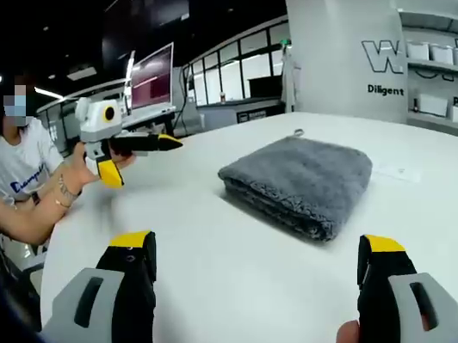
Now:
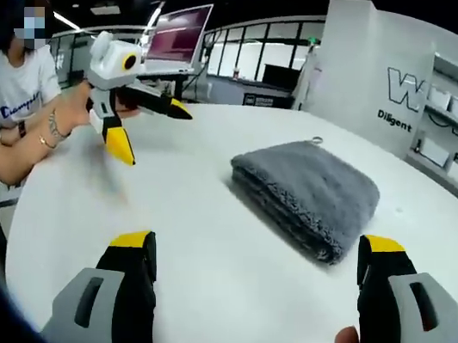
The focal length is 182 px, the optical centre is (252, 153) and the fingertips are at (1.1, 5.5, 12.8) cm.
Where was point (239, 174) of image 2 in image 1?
[229, 183]
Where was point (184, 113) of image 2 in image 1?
[174, 143]
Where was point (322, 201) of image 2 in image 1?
[300, 183]
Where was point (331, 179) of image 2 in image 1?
[311, 162]
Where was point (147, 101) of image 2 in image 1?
[138, 144]
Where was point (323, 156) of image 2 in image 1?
[304, 144]
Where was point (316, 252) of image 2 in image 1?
[308, 232]
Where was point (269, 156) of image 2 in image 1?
[250, 160]
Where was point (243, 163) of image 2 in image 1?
[227, 173]
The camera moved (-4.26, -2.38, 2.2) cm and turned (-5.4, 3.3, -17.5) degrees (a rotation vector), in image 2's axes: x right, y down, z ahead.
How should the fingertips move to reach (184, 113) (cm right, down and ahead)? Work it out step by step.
In image 1: (174, 143)
Lens distortion: too large to triangulate
Depth ≈ 28.9 cm
Right of the camera ≈ -11.6 cm
Down from the camera ≈ -6.7 cm
Offset = (right, down, depth) - fingertips = (-11.6, -6.7, 28.9) - (1.1, 5.5, 12.8) = (-12.7, -12.2, 16.1) cm
Between the fingers? no
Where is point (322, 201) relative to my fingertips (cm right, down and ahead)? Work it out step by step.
In image 1: (300, 183)
Lens distortion: too large to triangulate
Depth ≈ 18.9 cm
Right of the camera ≈ 7.8 cm
Down from the camera ≈ 5.4 cm
Offset = (right, down, depth) - fingertips = (7.8, 5.4, 18.9) - (1.1, 5.5, 12.8) = (6.7, -0.1, 6.1) cm
Between the fingers? no
